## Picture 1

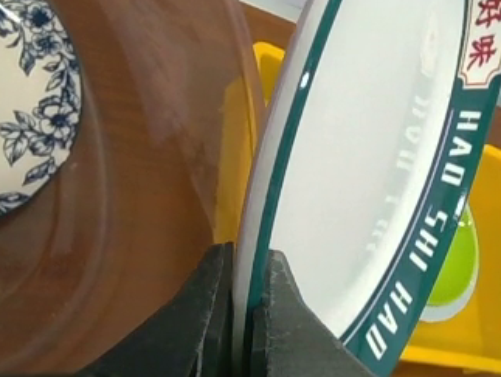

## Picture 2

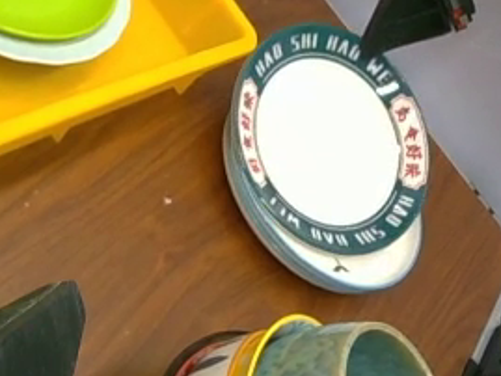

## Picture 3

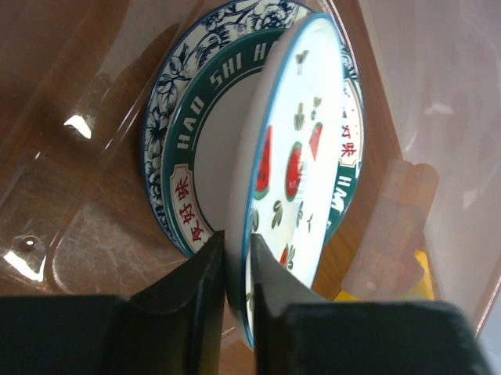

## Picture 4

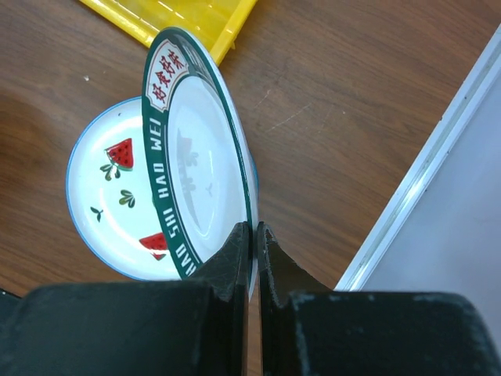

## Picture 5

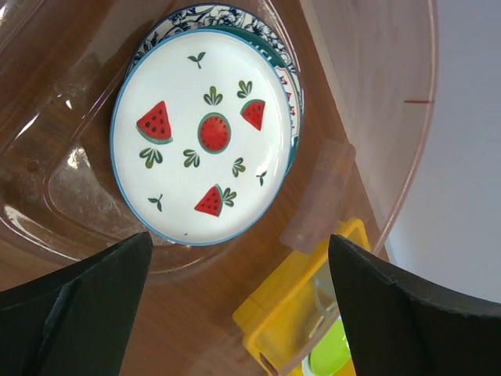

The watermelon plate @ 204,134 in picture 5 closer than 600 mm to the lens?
Yes.
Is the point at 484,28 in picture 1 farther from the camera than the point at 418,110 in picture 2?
No.
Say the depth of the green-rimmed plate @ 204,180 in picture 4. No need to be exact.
Roughly 231 mm.
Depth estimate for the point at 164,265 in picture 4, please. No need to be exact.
Roughly 354 mm.
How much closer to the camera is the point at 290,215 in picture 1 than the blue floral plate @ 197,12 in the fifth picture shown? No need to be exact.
96 mm.
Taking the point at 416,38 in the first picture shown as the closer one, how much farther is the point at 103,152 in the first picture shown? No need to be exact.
Roughly 249 mm.
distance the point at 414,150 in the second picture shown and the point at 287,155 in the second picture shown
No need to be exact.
Roughly 136 mm.
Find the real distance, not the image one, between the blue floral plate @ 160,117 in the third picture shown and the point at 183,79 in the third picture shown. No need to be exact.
Roughly 28 mm.
